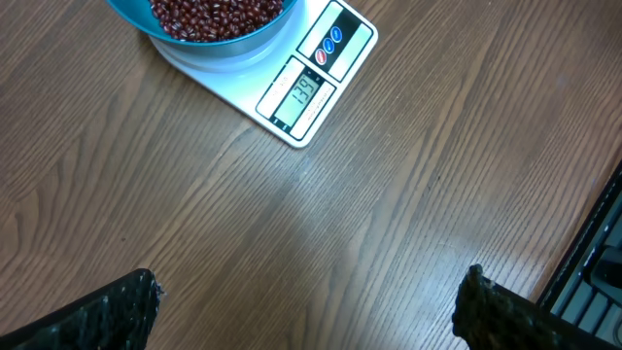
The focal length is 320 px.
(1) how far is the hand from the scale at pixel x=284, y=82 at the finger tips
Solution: 25.1 cm
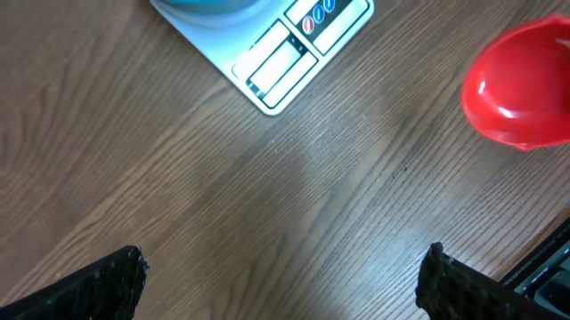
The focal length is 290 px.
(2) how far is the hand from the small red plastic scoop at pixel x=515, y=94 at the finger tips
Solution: 15.0 cm
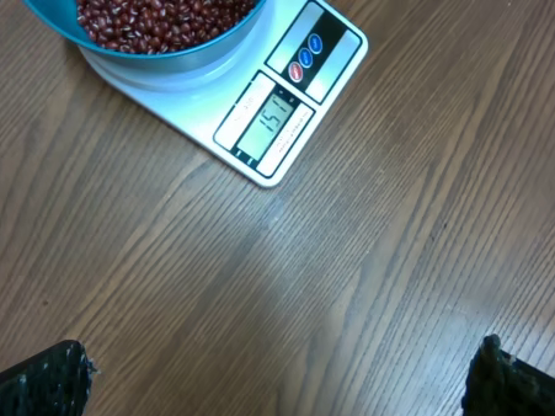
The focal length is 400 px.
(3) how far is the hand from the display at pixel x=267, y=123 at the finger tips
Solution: 24.4 cm
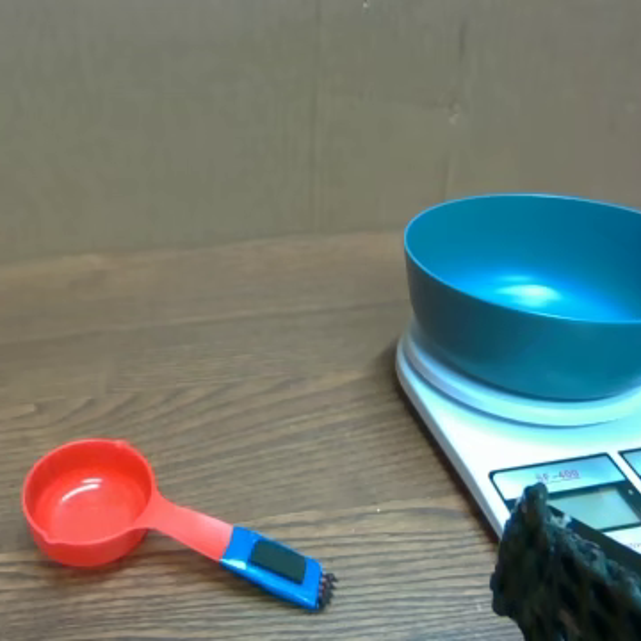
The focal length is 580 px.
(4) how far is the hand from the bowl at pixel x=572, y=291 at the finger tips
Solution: 37.7 cm
